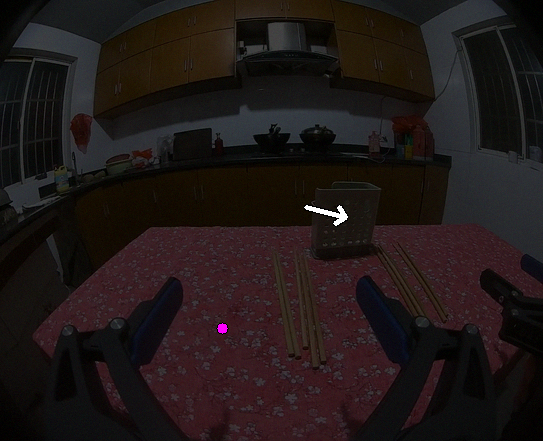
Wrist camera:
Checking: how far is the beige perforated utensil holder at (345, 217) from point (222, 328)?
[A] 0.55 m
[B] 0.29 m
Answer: B
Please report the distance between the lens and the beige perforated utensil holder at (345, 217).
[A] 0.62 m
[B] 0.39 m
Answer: B
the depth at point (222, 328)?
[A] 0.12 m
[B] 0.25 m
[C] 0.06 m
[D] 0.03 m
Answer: B
